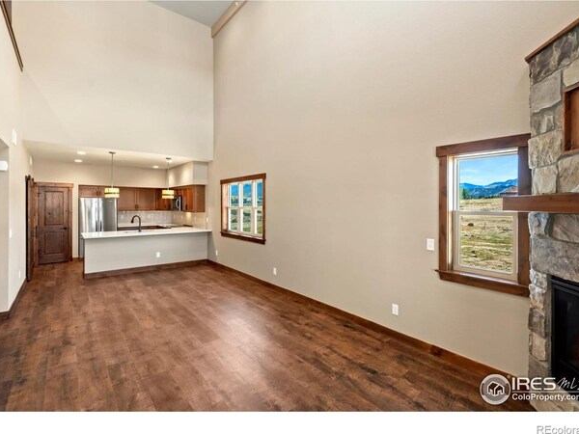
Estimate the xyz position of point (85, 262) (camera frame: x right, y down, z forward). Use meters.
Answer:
(-4.22, 0.95, 5.91)

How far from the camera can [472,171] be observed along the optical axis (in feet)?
9.23

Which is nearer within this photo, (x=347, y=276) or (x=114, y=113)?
(x=347, y=276)

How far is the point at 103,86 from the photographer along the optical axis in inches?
228

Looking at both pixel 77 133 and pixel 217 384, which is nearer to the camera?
pixel 217 384

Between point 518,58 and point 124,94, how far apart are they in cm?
662

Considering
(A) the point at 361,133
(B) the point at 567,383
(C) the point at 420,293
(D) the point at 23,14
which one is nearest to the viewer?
(B) the point at 567,383

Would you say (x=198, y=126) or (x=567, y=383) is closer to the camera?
(x=567, y=383)

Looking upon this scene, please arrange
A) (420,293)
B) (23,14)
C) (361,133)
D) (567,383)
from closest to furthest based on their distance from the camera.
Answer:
(567,383), (420,293), (361,133), (23,14)

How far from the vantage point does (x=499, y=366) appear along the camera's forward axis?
8.36 ft

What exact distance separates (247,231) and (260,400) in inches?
169

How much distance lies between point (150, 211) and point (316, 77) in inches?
292

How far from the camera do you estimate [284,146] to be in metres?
4.98

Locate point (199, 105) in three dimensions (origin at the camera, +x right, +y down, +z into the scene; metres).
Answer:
(-2.21, -2.73, 6.99)

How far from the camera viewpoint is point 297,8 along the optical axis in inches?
184

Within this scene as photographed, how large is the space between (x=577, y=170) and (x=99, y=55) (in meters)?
7.50

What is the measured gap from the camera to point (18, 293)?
465 cm

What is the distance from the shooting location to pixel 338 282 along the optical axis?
160 inches

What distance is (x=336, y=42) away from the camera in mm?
4024

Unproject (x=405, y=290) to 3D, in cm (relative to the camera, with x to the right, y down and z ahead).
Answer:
(132, 84, 325)

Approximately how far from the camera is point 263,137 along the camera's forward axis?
545cm

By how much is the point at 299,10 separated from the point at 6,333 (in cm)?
606

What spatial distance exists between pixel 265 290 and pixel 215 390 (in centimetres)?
287
